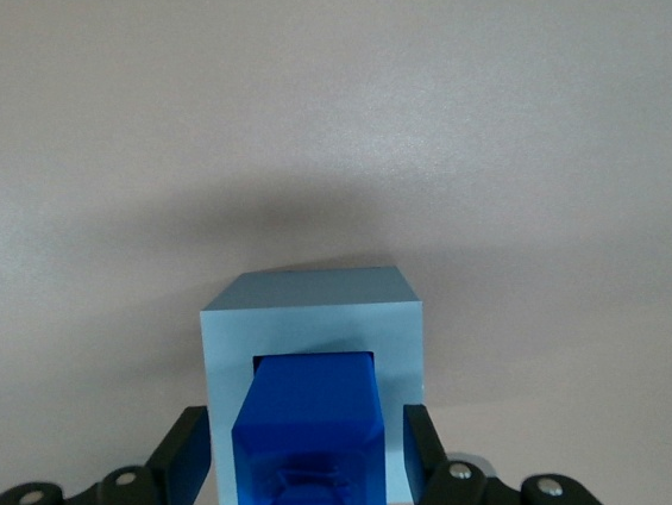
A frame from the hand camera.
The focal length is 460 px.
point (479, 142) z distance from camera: 251 mm.
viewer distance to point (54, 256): 262 mm.
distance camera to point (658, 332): 266 mm.
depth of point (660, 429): 274 mm.
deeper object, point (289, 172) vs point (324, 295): Point (289, 172).
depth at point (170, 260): 262 mm.
